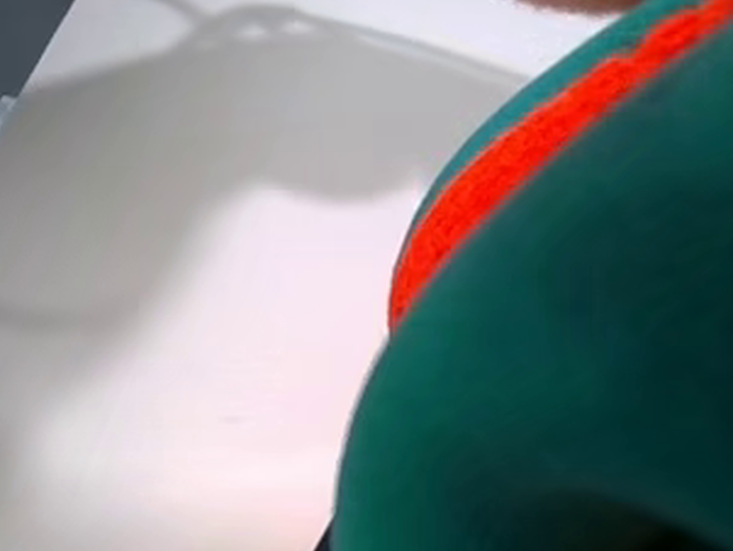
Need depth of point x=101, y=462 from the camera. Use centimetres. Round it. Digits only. 26
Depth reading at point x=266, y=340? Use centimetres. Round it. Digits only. 28
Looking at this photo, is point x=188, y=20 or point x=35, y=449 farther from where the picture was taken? point x=188, y=20
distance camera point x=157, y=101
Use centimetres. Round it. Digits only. 34
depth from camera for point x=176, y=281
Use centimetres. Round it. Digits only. 30
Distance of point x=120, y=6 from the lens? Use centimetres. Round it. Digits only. 38
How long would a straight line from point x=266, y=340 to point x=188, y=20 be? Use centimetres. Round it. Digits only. 15
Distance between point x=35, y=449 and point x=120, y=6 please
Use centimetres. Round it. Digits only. 19
